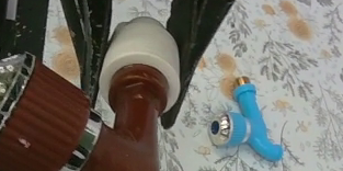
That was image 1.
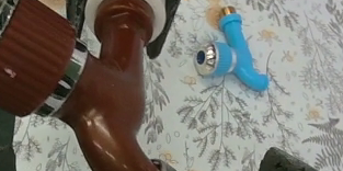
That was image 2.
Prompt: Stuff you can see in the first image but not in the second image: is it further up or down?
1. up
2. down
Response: 1.

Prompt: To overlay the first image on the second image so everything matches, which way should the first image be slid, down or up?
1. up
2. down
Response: 1.

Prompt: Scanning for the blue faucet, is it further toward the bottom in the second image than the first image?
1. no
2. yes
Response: 1.

